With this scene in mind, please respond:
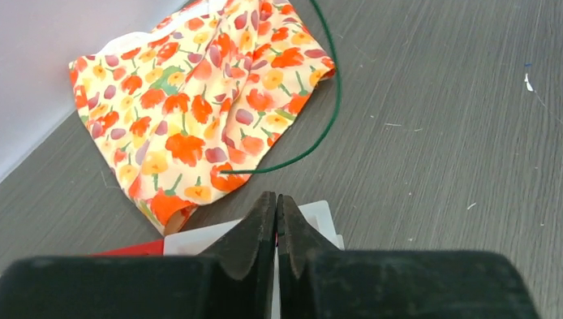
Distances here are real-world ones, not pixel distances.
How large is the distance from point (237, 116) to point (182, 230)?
0.475ft

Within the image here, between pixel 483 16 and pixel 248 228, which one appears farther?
pixel 483 16

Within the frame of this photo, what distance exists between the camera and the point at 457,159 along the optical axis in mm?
331

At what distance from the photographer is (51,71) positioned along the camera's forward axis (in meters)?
0.51

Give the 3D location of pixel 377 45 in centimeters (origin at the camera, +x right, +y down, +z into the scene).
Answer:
(12.6, -15.0, 45.7)

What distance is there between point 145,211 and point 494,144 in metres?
0.34

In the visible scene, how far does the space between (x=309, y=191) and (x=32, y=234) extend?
0.31 m

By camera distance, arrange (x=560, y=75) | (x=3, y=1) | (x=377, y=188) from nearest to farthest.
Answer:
(x=377, y=188) < (x=560, y=75) < (x=3, y=1)

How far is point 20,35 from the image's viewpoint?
1.519 ft

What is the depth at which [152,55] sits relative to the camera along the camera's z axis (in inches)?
20.77

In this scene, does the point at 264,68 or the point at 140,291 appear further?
the point at 264,68

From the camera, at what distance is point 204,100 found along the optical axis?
41.9 centimetres

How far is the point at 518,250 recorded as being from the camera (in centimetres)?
27.1

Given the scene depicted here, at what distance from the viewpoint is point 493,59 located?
39.9 cm

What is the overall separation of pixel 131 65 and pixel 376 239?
436 mm

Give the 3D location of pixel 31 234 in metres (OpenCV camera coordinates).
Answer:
(-0.280, 0.084, 0.388)

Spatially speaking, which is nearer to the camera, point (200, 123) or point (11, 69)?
point (200, 123)

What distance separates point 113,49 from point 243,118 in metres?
0.29

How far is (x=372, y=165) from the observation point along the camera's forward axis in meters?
0.35

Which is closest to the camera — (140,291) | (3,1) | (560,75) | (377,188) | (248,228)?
(140,291)

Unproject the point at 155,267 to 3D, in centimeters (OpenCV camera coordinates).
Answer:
(-1.2, 1.0, 3.4)

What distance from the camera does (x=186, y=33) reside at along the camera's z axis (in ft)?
1.75
